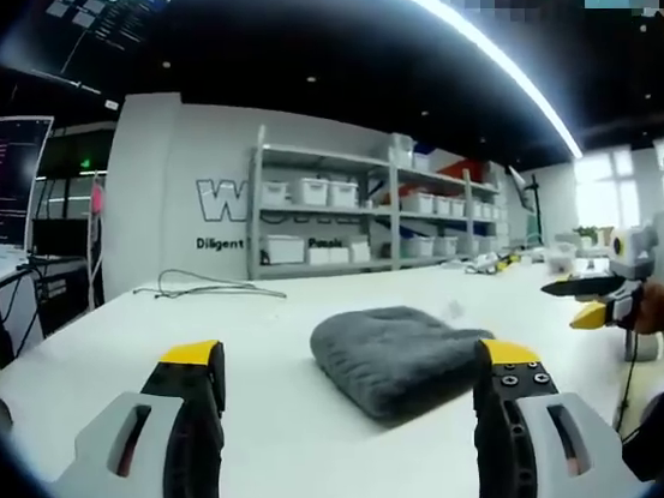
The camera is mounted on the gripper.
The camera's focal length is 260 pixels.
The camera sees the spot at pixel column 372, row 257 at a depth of 319 centimetres.
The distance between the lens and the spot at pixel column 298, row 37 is 198 centimetres.
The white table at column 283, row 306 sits 67 centimetres from the camera.
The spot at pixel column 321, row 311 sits 62 centimetres from the camera.
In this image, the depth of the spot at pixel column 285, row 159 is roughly 252 centimetres.
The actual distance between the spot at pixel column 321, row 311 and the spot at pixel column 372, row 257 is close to 263 centimetres.
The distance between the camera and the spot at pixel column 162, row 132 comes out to 230 centimetres.
